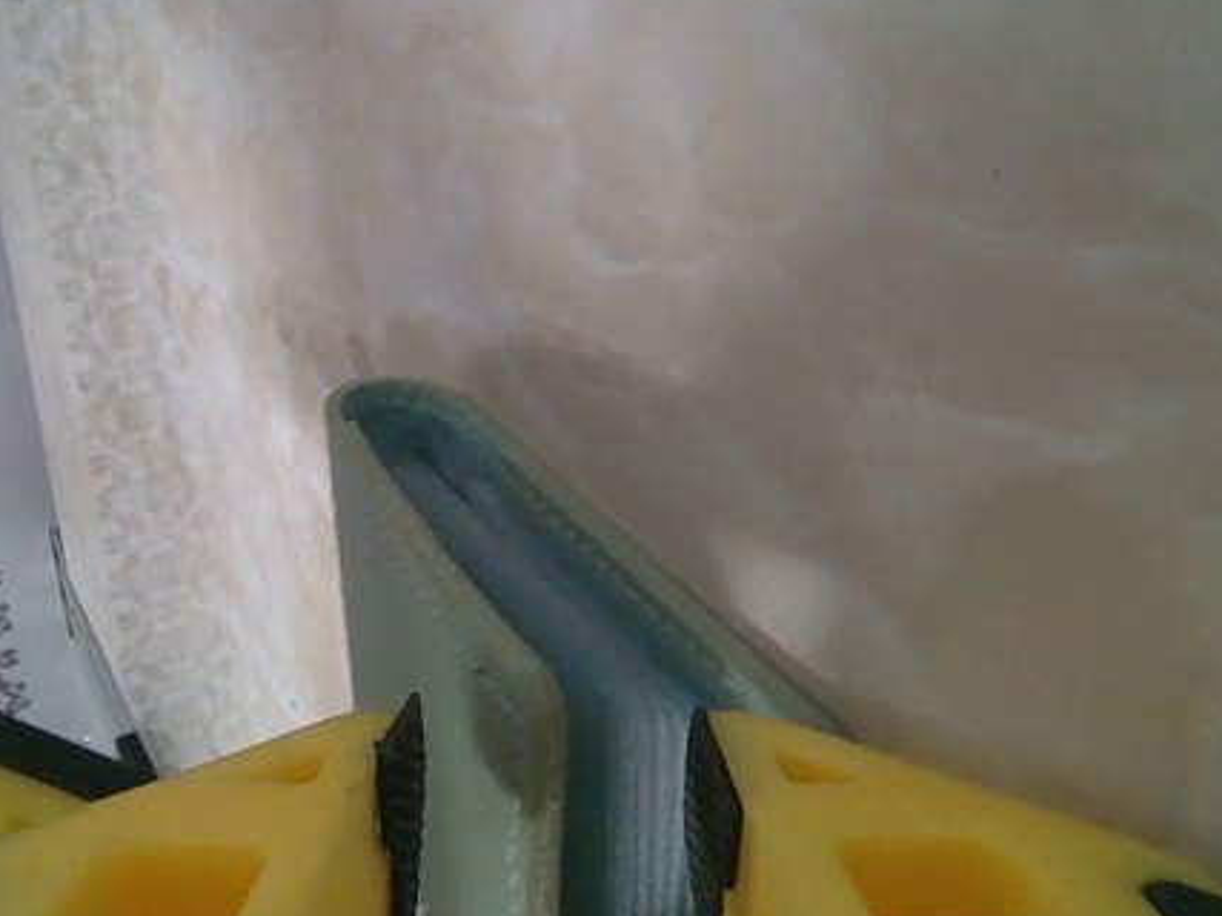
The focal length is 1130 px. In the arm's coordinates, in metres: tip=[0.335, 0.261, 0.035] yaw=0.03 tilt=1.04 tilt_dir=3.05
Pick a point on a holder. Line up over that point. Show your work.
Holder: pixel (476, 573)
Spot straight below the gripper: (595, 750)
Error right in the image ≈ -0.026 m
Error up in the image ≈ 0.004 m
Image right, in the arm's axes = (cos(yaw), sin(yaw)) = (cos(0.03), sin(0.03)) = (1.000, 0.030)
Image up, in the arm's axes = (-sin(yaw), cos(yaw)) = (-0.030, 1.000)
Move = error right * image right + error up * image up = -0.026 * (1.000, 0.030) + 0.004 * (-0.030, 1.000) = (-0.026, 0.003) m
Target = tip + move = (0.335, 0.261) + (-0.026, 0.003) = (0.309, 0.264) m
Length of the move = sqrt((-0.026)^2 + 0.003^2) = 0.026 m
Already lined up (within 0.02 m)? 0.026 >= 0.02, so no
